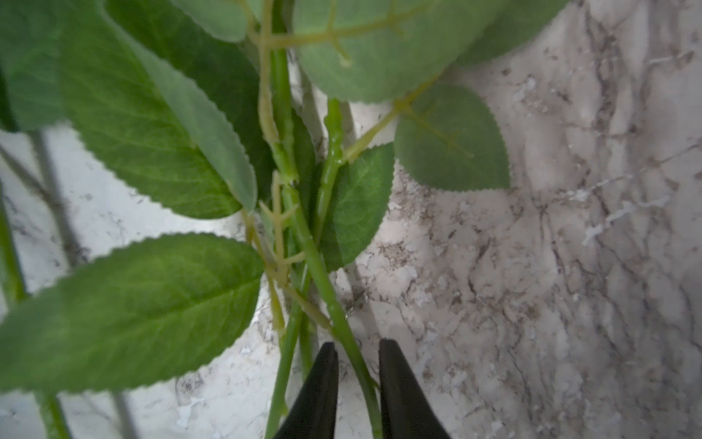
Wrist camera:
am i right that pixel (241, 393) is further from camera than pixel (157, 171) Yes
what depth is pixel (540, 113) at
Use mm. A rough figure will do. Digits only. 95
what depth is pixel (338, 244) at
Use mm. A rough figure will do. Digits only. 90
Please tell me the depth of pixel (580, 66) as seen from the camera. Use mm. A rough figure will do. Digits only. 94
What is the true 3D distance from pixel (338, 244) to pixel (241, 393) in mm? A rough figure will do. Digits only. 72
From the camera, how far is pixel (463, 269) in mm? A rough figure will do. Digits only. 103
